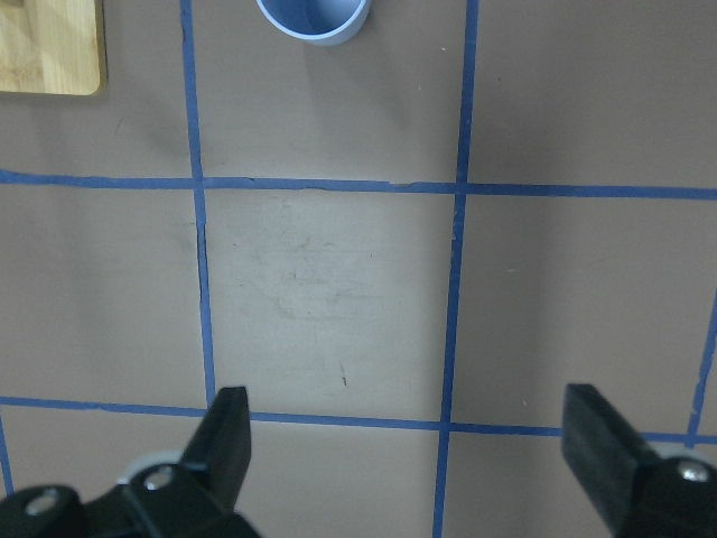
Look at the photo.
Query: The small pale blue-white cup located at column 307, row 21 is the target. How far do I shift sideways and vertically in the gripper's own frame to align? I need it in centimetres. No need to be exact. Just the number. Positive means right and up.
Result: (-7, 18)
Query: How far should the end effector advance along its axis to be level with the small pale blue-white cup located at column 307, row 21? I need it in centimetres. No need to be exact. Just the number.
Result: 32
